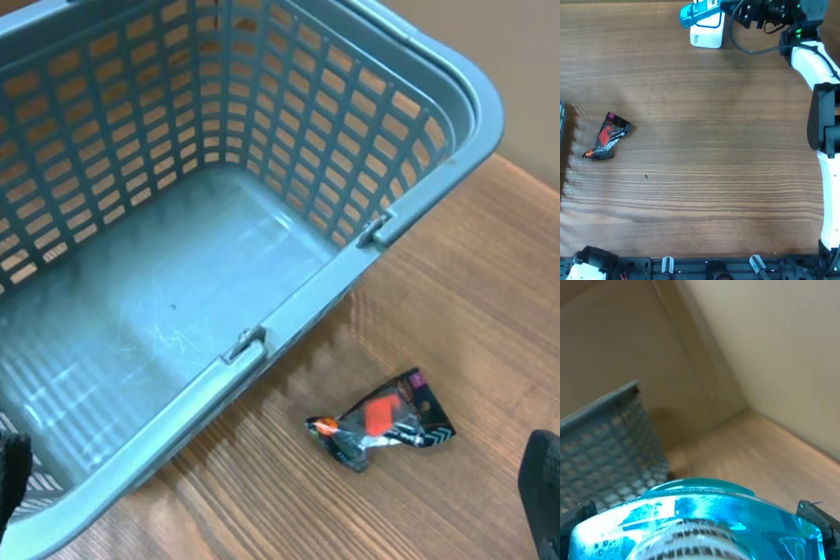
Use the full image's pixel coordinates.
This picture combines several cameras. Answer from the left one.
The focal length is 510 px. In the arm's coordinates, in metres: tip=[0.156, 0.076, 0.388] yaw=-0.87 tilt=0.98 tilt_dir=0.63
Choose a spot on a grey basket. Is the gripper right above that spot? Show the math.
Grey basket: pixel (454, 93)
Spot straight below the gripper: (221, 543)
Error right in the image ≈ 0.144 m
Error up in the image ≈ 0.275 m
Image right, in the arm's axes = (cos(yaw), sin(yaw)) = (cos(-0.87), sin(-0.87)) = (0.645, -0.764)
Image up, in the arm's axes = (-sin(yaw), cos(yaw)) = (0.764, 0.645)
Move = error right × image right + error up × image up = 0.144 × (0.645, -0.764) + 0.275 × (0.764, 0.645) = (0.303, 0.067) m
Target = tip + move = (0.156, 0.076) + (0.303, 0.067) = (0.459, 0.143) m
Length of the move = √(0.303² + 0.067²) = 0.310 m
Lined up (within 0.02 m)? 0.310 ≥ 0.02, so no
